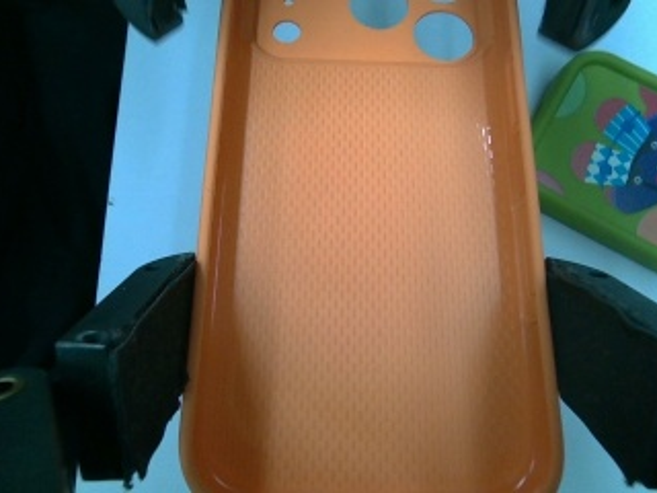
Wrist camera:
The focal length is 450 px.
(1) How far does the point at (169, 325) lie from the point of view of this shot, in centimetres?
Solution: Maybe 7.3 cm.
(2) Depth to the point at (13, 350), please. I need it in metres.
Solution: 0.243 m from the camera.
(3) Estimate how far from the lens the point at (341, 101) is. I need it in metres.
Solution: 0.101 m from the camera.
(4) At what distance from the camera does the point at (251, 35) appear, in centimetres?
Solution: I'd estimate 10.3 cm.
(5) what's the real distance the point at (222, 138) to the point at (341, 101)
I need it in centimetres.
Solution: About 2.8 cm apart.
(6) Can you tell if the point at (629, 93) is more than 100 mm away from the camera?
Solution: yes
